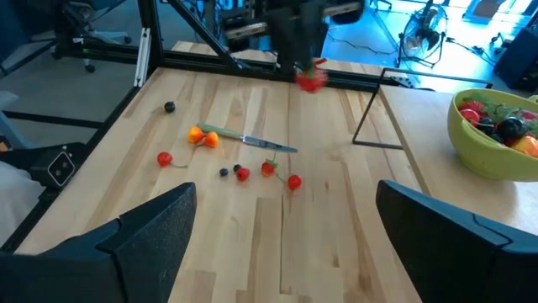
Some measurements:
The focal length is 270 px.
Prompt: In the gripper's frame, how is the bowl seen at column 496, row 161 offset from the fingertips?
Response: right by 24.2 centimetres, down by 6.0 centimetres and forward by 18.1 centimetres

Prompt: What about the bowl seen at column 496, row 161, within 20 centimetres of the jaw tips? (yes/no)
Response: no

